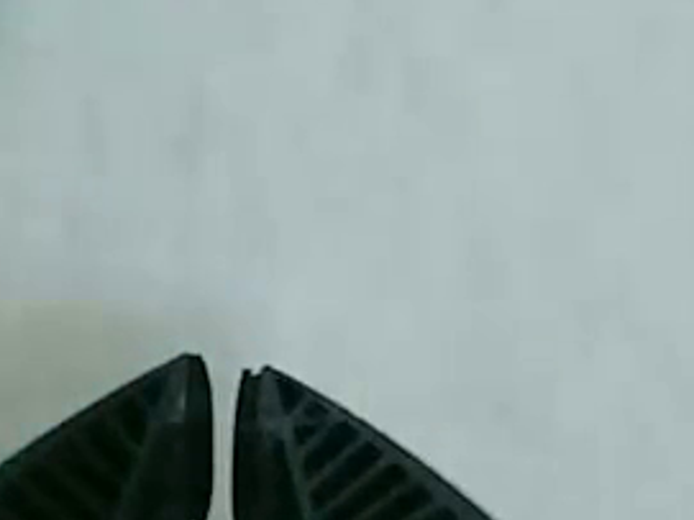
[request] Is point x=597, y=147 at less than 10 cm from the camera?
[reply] No
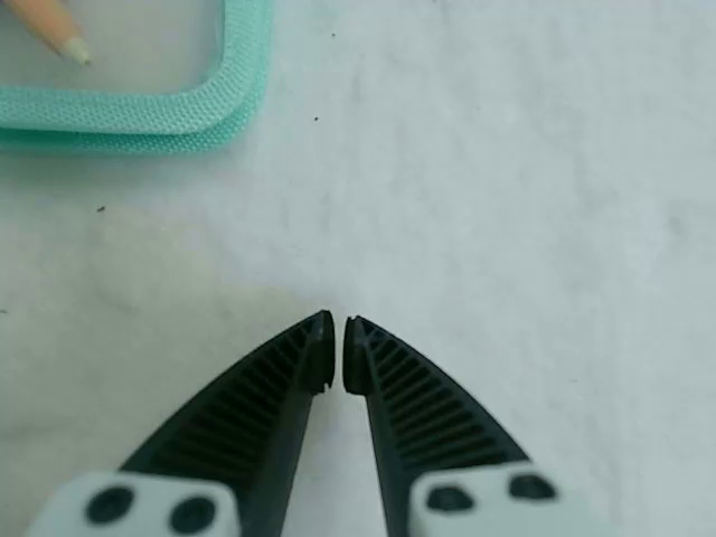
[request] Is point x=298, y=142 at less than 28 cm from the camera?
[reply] Yes
